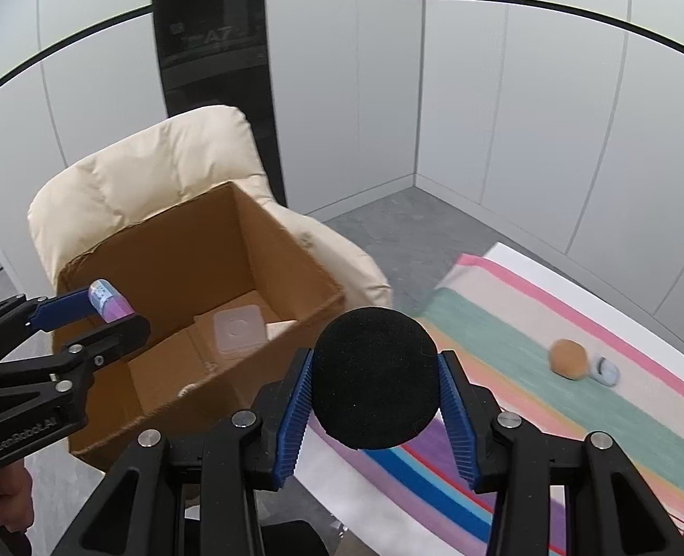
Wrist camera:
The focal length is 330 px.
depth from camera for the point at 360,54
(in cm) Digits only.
105.6
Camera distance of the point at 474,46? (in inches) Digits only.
38.2
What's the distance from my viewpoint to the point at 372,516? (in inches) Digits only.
10.9
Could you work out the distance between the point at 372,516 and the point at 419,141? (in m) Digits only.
1.581
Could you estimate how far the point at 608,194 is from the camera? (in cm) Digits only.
82.3
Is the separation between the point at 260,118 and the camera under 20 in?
No
